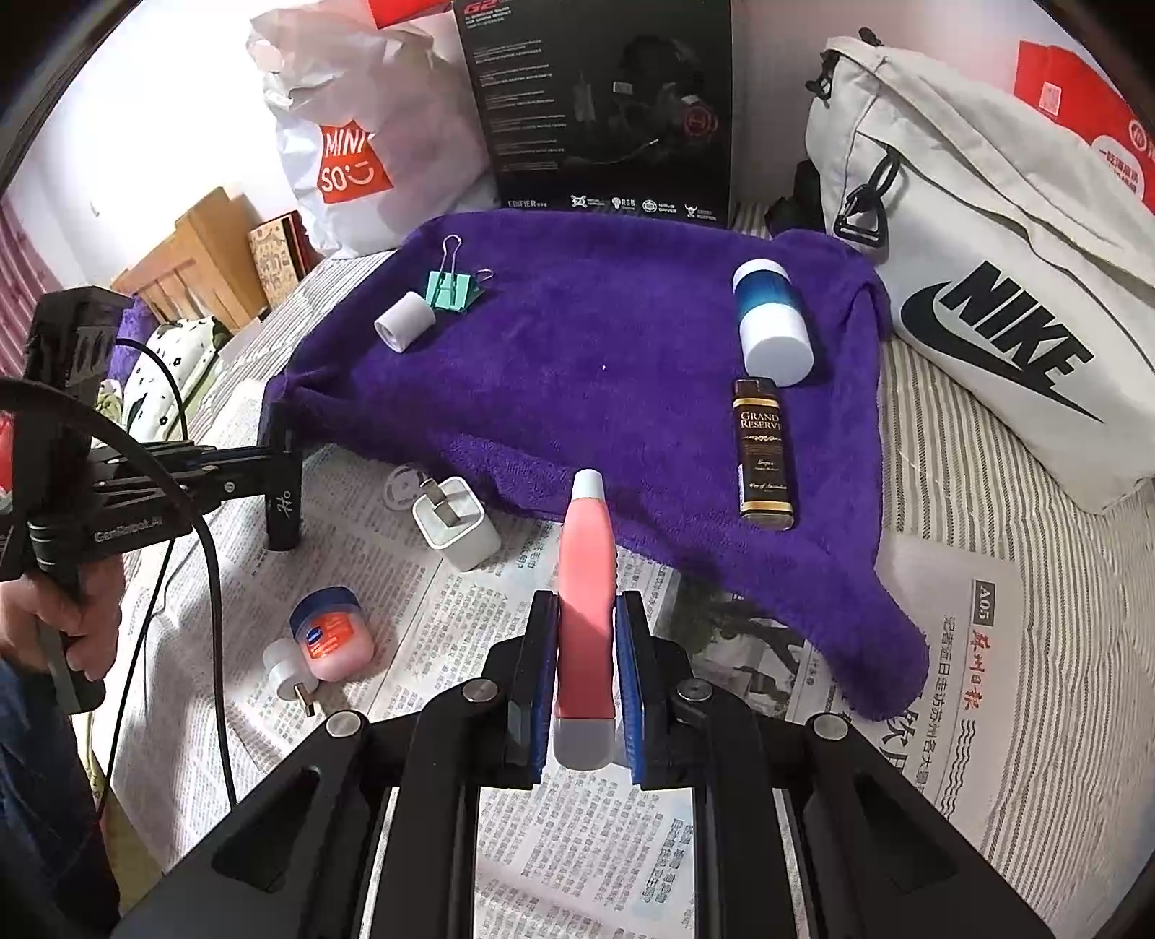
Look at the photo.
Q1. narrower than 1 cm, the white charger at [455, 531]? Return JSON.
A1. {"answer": false}

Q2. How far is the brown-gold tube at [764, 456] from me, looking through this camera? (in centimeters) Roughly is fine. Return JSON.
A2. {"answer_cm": 18}

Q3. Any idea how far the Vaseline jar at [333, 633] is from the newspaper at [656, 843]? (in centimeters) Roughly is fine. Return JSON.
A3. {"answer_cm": 15}

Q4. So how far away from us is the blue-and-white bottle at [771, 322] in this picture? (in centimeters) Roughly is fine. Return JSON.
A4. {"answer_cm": 19}

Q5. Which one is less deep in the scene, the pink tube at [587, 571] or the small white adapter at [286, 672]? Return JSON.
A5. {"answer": "pink tube"}

